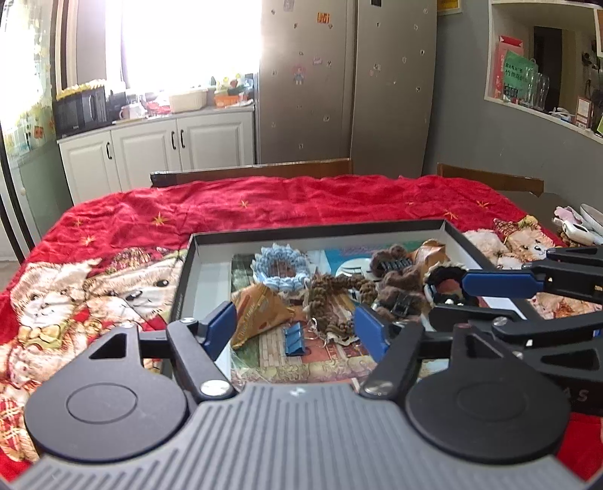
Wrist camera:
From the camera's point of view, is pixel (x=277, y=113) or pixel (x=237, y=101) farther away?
pixel (x=237, y=101)
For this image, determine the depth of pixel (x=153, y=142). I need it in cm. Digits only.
146.7
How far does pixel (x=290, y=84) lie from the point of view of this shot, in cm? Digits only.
113.8
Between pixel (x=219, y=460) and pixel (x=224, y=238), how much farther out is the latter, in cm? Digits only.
26.7
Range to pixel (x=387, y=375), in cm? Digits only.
6.6
